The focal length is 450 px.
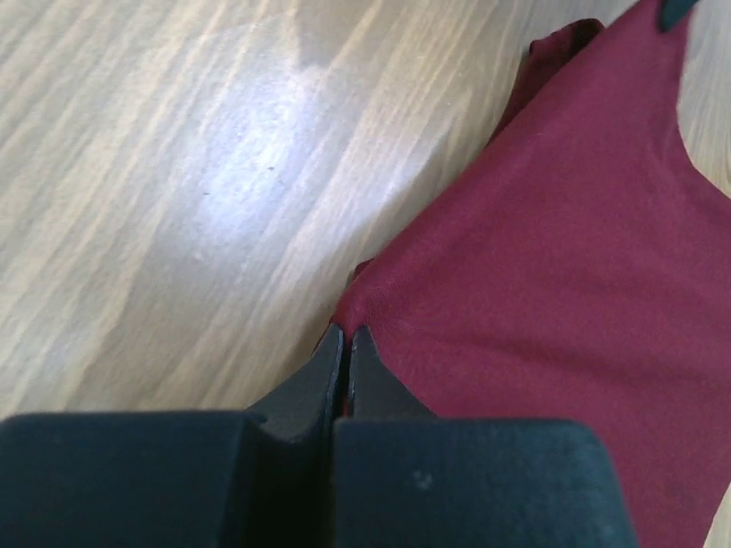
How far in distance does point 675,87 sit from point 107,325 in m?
0.333

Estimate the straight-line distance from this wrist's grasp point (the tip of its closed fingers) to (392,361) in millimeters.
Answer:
32

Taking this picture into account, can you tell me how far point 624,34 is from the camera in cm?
23.7

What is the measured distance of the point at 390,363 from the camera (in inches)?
6.81

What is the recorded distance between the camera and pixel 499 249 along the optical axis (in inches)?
7.94

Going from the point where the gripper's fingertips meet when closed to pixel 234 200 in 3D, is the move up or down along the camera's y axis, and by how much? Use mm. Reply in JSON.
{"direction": "up", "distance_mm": 46}

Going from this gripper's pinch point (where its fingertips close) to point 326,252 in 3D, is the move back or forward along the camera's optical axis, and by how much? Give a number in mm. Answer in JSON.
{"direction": "forward", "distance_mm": 30}

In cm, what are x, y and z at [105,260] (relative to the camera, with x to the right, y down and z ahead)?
(-8.7, -0.6, 14.7)

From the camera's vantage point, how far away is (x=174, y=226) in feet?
0.514

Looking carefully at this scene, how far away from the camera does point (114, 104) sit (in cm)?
15.2

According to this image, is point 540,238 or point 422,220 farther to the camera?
point 540,238

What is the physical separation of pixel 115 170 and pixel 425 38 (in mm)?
151

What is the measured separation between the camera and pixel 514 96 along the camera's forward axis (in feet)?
0.759

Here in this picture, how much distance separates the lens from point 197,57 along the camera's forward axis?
165 millimetres

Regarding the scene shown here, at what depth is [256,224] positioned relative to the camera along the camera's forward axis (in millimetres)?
169

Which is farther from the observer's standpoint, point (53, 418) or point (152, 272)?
point (152, 272)

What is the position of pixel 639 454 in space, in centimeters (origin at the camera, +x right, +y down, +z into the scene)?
(13.1, 8.5, 21.5)

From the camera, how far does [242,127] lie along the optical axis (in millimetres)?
170

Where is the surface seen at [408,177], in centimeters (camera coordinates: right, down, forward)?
(1.8, -4.6, 20.0)

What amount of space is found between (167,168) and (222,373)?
75 mm

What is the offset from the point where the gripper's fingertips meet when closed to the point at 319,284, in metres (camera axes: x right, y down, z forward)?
(-0.014, -0.014, 0.028)

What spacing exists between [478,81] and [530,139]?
4.4cm

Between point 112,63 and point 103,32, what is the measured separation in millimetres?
11

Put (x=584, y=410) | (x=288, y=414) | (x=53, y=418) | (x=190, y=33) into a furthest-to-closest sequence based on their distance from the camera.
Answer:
(x=584, y=410), (x=190, y=33), (x=288, y=414), (x=53, y=418)

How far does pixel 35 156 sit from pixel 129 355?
7.0 cm

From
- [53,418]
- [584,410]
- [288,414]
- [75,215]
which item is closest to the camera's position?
[53,418]
